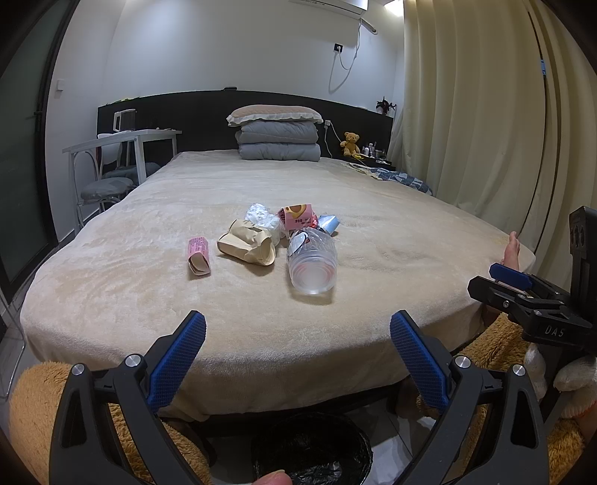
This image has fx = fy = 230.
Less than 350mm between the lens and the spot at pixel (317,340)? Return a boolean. True
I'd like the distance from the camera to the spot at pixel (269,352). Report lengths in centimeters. 22.8cm.
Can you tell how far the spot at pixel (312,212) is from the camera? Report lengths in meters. 0.422m.
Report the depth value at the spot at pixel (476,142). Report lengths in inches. 42.0in.
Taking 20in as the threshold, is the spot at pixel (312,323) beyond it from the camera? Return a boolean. False
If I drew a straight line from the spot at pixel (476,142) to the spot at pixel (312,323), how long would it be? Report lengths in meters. 1.613m.
